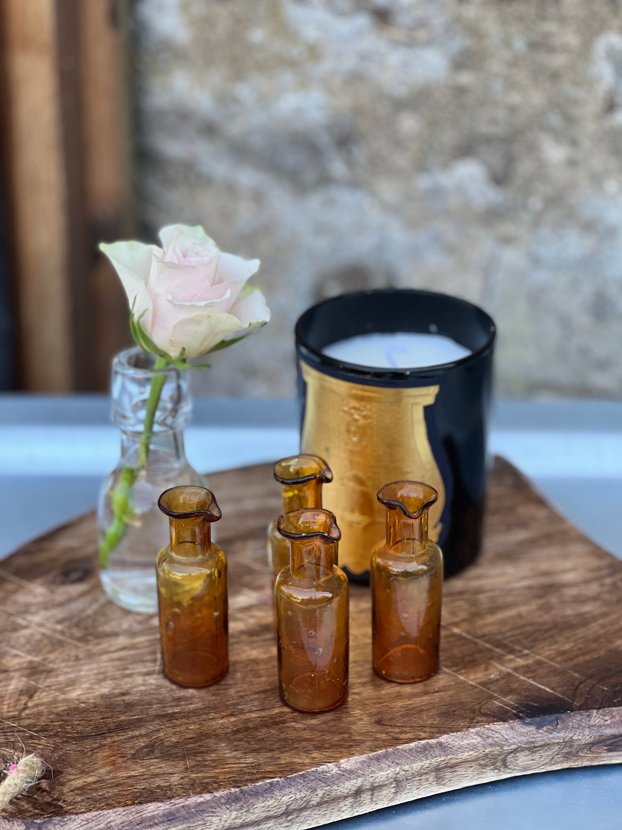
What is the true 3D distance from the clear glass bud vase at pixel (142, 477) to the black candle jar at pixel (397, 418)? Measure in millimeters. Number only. 118
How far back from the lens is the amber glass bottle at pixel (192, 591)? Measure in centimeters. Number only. 61.7
